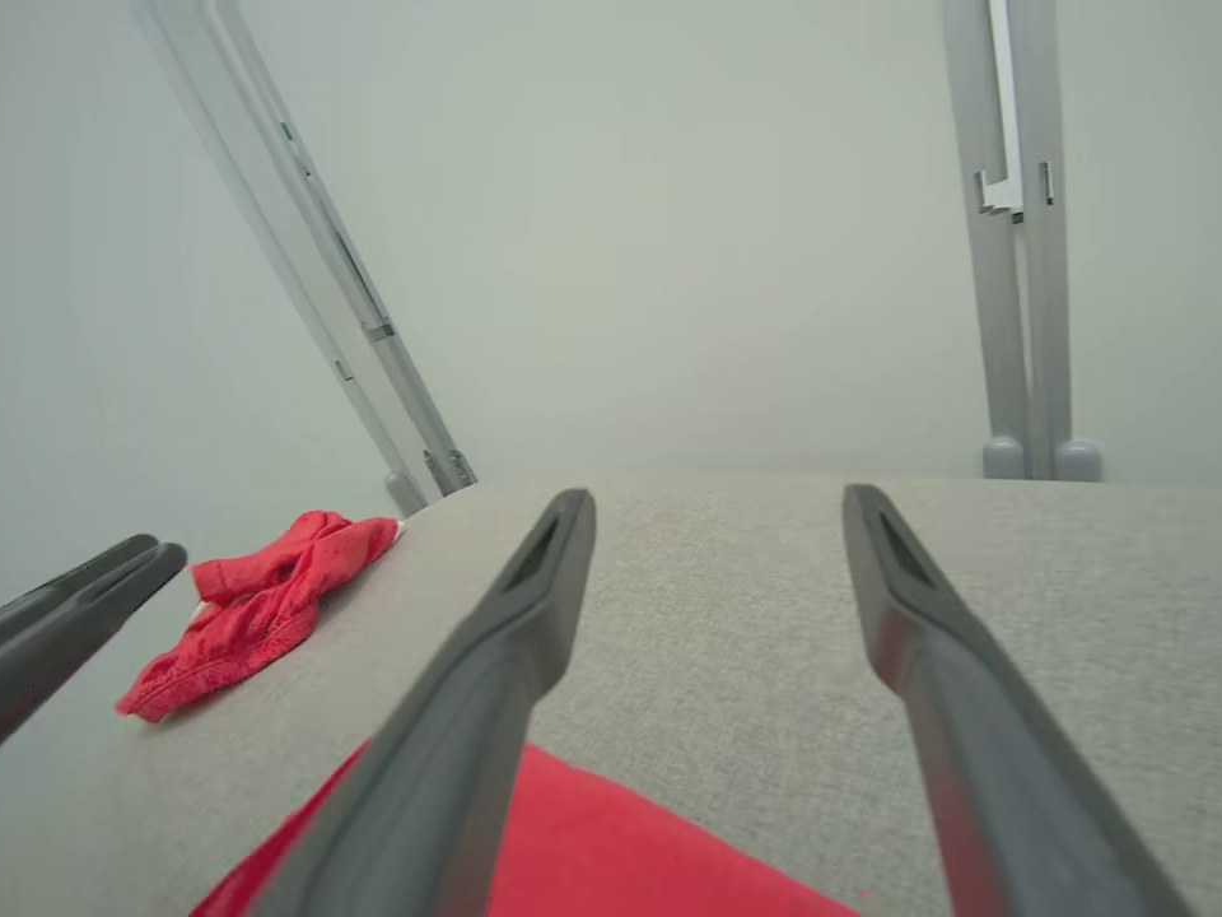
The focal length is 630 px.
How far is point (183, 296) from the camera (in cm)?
92.9
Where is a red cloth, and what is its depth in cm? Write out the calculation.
Location: (265, 587)
Endpoints: (230, 560), (276, 657)
Size in pixels = sqrt((276 - 230)**2 + (657 - 560)**2) = 107 px
Physical size ~ 7.9 cm
Distance from the camera = focal length * physical size / size in pixels = 630 * 7.9 / 107 = 46.5 cm
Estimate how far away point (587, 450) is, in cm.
102.6
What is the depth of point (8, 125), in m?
0.75
